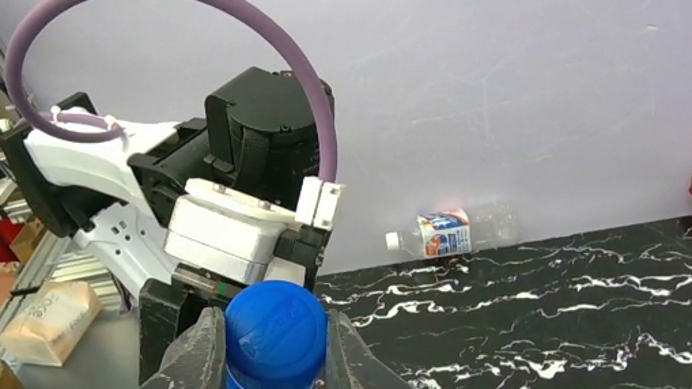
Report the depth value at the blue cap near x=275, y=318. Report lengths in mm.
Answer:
139 millimetres.
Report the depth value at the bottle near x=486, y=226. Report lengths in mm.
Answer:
809 millimetres.
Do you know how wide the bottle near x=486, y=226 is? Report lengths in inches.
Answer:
2.6 inches.
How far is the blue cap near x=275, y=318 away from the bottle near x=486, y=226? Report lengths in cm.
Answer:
73.7 centimetres.
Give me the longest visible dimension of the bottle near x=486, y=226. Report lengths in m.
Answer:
0.203 metres.
